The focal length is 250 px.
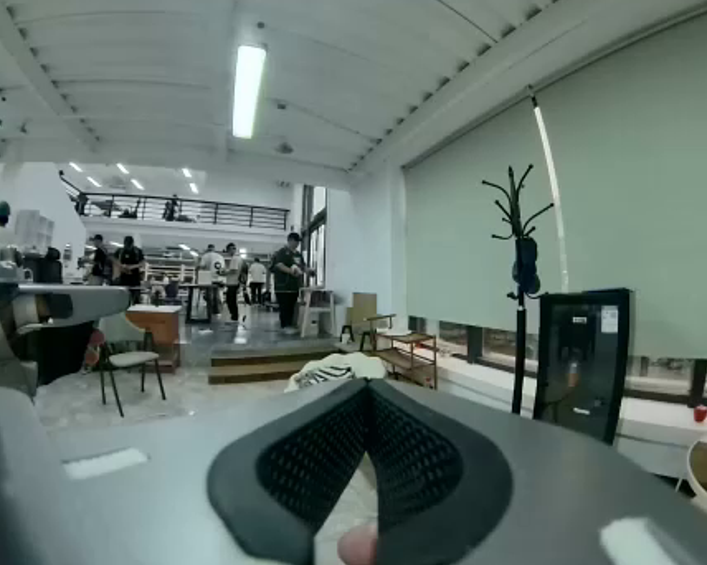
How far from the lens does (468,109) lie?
1649 mm

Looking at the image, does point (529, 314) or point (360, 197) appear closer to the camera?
point (529, 314)

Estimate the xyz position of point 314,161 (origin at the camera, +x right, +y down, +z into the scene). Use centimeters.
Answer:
(-54.2, -162.4, 310.7)

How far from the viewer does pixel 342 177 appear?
3412mm

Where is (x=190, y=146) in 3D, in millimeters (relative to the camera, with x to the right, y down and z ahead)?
(-2058, -1629, 2541)

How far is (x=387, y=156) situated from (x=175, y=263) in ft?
16.054

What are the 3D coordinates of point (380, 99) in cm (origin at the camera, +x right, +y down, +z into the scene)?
(23.2, -166.7, 191.9)

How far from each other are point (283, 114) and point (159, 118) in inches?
54.19

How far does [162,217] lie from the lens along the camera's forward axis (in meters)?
4.541

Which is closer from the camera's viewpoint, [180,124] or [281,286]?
[180,124]

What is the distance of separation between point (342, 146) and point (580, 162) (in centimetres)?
247.4

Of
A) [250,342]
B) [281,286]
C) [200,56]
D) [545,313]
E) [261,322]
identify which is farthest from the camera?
[261,322]

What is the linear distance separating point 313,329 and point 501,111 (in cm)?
346.3

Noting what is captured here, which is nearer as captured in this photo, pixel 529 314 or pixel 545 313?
pixel 545 313

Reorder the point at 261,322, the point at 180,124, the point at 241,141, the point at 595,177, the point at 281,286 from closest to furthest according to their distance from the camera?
the point at 595,177
the point at 180,124
the point at 241,141
the point at 281,286
the point at 261,322

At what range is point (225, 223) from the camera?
189.76 inches

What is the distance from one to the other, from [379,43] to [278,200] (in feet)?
14.308

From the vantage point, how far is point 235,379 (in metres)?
2.439

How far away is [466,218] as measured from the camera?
1.924 m

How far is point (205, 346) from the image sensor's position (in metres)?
2.879

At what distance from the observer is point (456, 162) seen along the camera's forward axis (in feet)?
6.443

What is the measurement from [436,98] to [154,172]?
223.89 inches

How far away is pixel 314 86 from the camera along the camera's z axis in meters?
1.742
